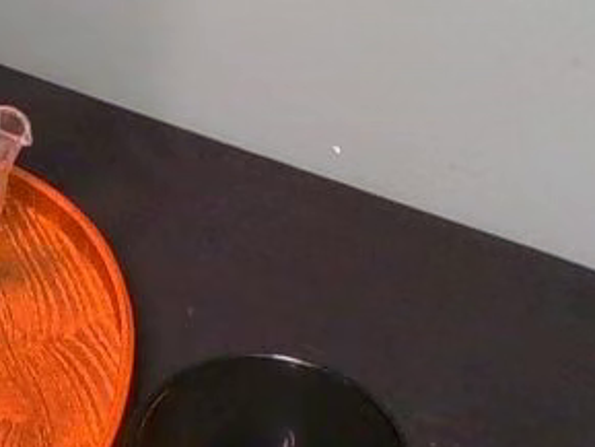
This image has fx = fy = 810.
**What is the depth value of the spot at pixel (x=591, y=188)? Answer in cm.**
36.9 cm

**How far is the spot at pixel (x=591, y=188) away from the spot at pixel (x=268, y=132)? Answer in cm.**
16.9 cm

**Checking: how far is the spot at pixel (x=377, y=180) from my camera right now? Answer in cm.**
42.3 cm

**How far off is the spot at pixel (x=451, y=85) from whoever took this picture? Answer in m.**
0.383 m

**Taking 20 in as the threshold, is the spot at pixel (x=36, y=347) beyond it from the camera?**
no

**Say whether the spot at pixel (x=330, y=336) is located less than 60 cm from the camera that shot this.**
yes

